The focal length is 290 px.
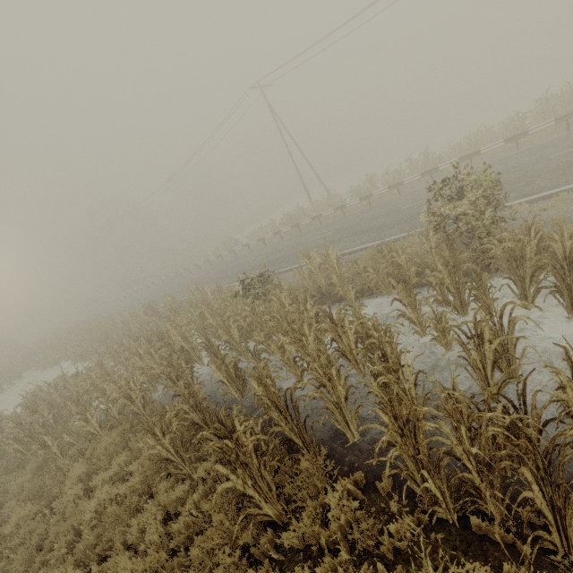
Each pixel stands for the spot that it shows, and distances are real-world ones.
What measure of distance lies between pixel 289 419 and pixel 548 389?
13.8ft

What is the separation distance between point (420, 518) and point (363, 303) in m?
5.79

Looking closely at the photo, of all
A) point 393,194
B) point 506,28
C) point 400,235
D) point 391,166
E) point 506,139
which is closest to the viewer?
point 400,235

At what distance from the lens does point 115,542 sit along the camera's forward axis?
18.1 ft

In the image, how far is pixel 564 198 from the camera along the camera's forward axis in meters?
8.71

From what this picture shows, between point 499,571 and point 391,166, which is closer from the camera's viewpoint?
point 499,571

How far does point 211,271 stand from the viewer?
26281 millimetres

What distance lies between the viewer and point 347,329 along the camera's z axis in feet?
20.9

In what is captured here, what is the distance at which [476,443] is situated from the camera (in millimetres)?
4402

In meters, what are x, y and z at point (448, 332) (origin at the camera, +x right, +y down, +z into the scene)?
(3.37, 0.96, 5.94)

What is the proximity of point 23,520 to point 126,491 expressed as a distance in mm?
3735

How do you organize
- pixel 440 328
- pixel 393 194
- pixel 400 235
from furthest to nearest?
pixel 393 194
pixel 400 235
pixel 440 328

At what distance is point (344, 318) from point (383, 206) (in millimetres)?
12854

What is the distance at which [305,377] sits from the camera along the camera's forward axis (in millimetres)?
7738

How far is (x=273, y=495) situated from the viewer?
4676mm

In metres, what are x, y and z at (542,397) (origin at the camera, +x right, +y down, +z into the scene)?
(4.08, 1.77, 4.57)

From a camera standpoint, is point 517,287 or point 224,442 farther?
point 517,287

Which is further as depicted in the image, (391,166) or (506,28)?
(506,28)
